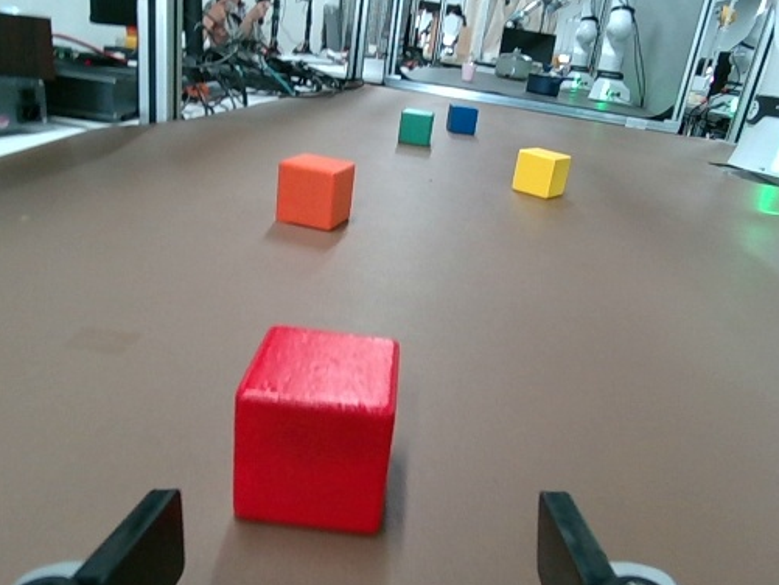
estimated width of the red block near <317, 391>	4.8cm.
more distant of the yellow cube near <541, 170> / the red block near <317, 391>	The yellow cube.
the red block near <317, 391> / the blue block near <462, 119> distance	105.6cm.
